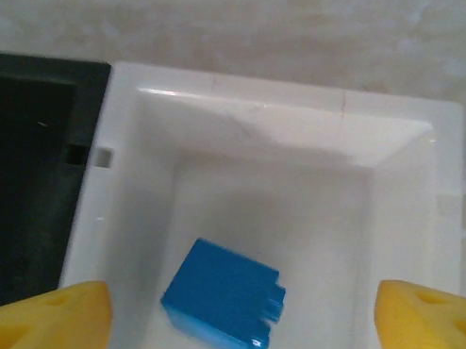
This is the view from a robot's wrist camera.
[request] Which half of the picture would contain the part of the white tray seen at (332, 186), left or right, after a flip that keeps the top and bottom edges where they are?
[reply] Left.
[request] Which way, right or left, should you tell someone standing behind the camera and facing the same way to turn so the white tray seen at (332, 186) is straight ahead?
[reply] Right.
